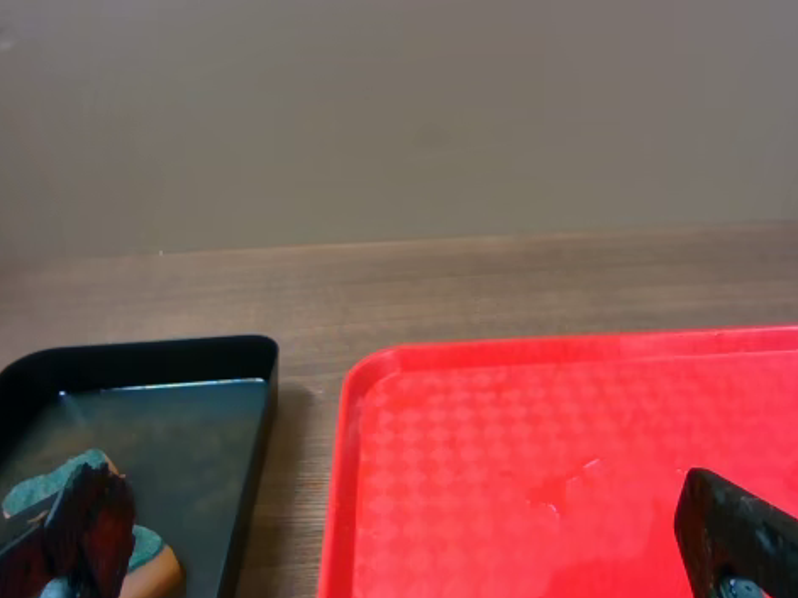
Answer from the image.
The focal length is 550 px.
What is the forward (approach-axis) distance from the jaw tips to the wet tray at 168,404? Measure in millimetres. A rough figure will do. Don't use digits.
two hundred forty-one millimetres
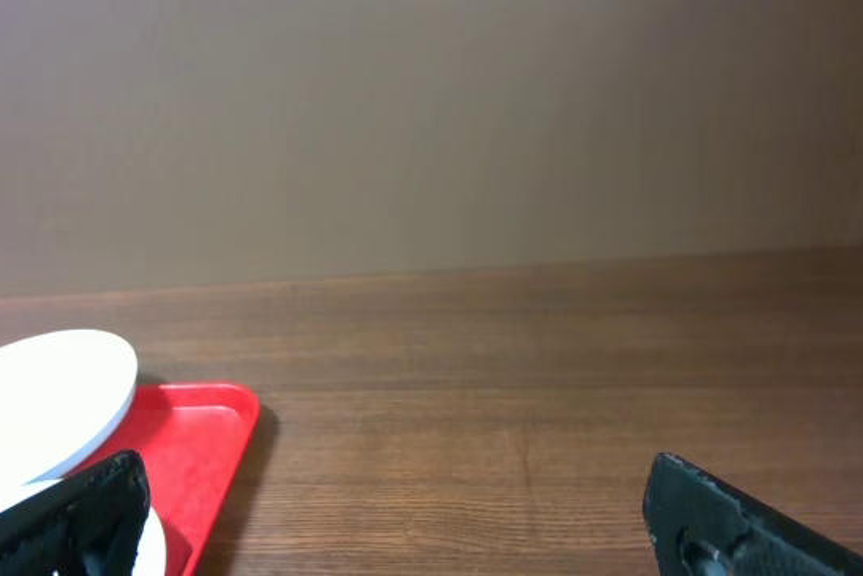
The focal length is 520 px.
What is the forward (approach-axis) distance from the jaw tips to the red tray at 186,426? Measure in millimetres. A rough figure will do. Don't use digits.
two hundred forty-two millimetres
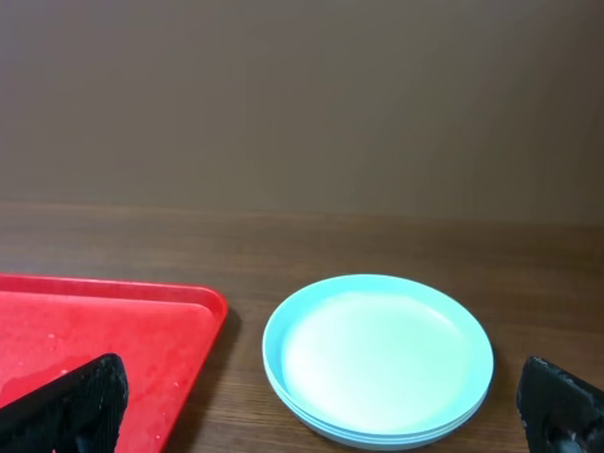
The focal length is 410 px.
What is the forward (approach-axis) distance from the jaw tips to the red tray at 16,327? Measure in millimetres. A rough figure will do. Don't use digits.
two hundred thirty-two millimetres
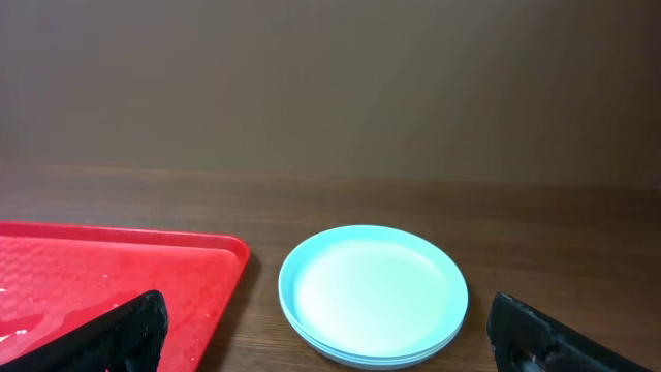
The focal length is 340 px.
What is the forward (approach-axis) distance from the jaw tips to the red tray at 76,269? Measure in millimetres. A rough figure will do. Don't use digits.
two hundred thirty-three millimetres
